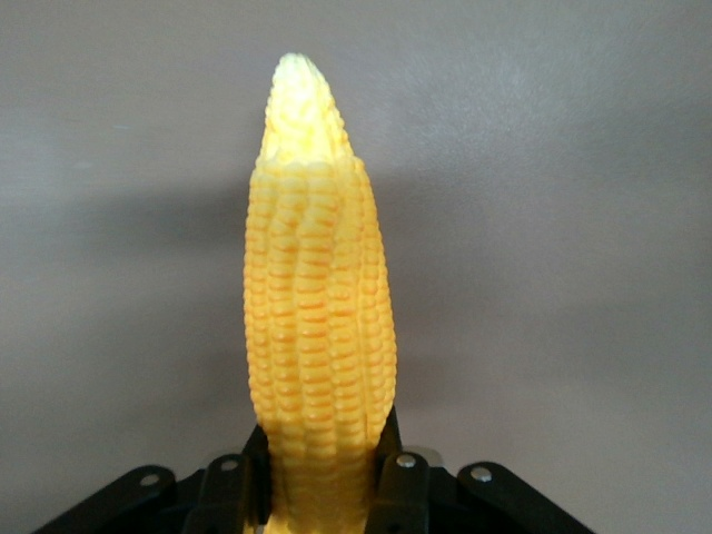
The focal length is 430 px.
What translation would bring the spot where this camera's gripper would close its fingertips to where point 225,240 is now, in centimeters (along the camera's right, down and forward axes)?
(-5.0, -7.2, 3.2)

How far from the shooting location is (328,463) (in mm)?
126

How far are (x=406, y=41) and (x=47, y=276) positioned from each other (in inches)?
7.65

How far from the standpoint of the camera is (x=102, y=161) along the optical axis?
188 mm

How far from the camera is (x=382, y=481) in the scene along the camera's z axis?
0.108 metres

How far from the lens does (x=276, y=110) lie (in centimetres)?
12.3

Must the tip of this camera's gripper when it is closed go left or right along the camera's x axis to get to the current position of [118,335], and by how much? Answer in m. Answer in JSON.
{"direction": "left", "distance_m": 0.106}

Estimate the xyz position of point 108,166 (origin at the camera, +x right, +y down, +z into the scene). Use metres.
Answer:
(-0.110, -0.045, 0.188)

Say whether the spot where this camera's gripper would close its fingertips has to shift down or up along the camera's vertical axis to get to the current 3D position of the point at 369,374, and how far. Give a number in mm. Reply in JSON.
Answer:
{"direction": "up", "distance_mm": 29}

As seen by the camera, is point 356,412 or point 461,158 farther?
point 461,158

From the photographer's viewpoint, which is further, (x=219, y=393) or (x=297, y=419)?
(x=219, y=393)

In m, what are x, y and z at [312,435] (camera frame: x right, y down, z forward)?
(-0.014, 0.049, 0.125)

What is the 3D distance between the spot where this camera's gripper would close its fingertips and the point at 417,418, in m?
0.069

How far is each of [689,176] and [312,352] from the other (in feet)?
0.593

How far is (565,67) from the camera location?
175 millimetres

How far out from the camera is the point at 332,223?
0.393 feet

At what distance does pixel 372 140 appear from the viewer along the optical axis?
0.183m

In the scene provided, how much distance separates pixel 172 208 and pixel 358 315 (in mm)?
115

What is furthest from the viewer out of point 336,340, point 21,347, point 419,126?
point 21,347

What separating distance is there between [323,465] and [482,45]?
0.168m

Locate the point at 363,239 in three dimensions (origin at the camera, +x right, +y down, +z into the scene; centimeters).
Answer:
(0.1, -0.8, 12.5)

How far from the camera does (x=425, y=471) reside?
0.112 meters

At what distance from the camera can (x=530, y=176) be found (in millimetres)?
186

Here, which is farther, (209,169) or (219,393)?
(219,393)

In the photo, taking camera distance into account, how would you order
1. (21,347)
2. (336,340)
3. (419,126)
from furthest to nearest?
1. (21,347)
2. (419,126)
3. (336,340)

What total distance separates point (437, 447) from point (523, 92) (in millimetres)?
173

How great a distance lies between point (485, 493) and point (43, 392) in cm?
22.3
